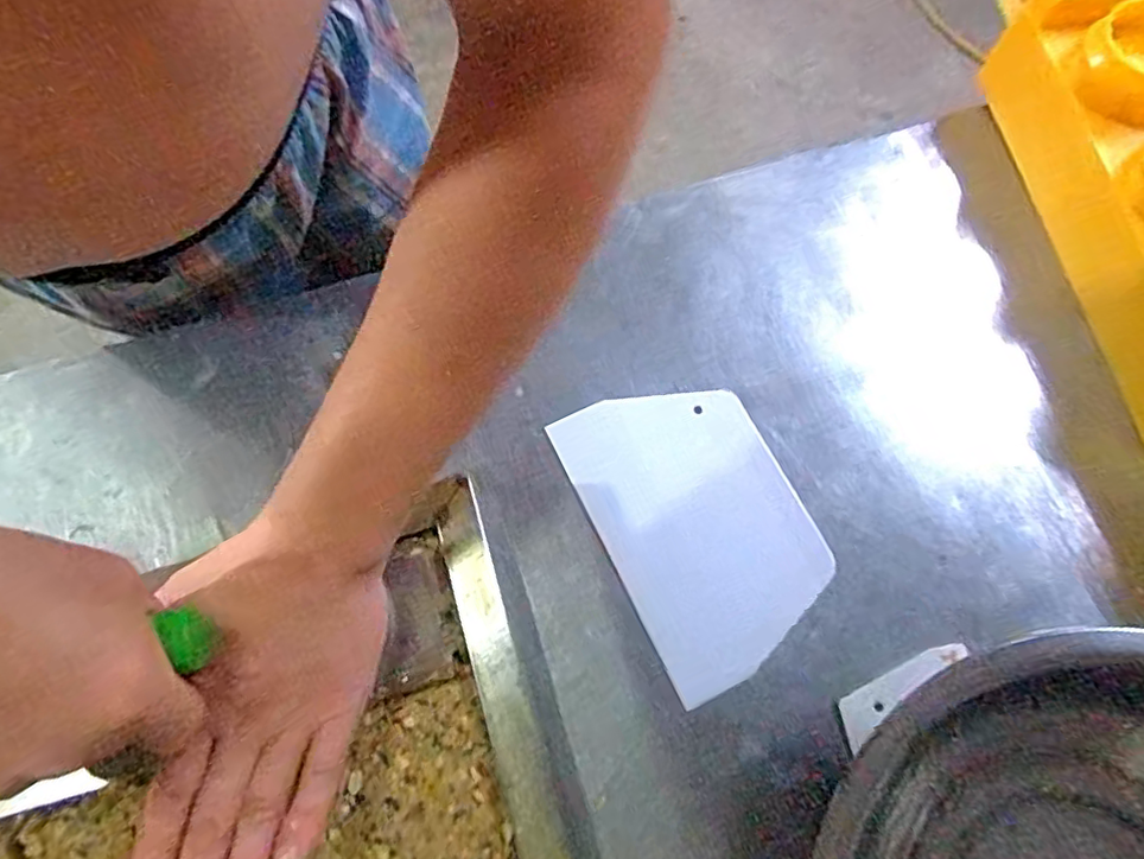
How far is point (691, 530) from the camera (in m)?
0.433
